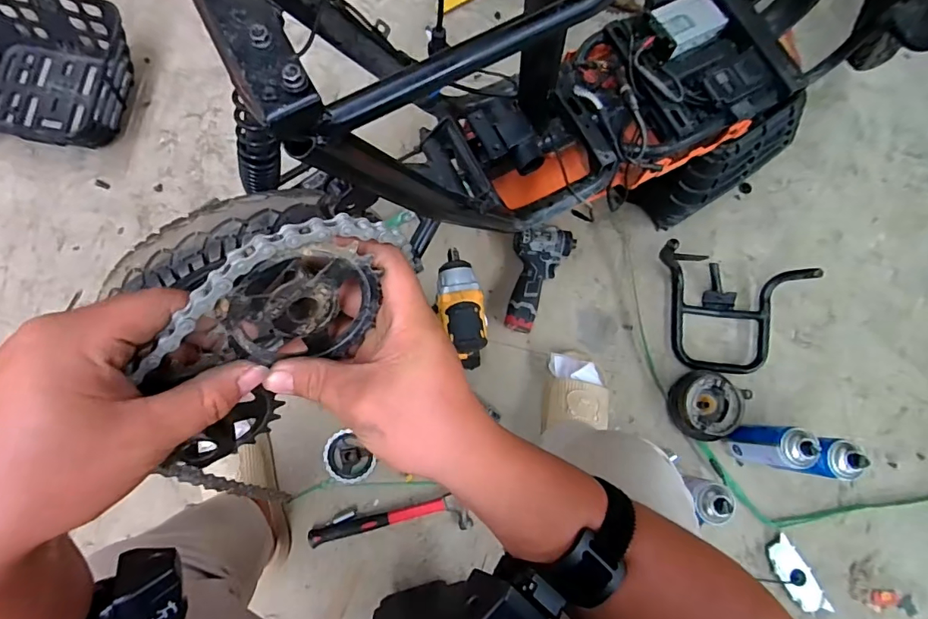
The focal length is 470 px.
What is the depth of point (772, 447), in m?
0.743
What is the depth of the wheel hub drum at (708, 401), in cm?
85.1
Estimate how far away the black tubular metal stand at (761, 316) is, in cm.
84.0
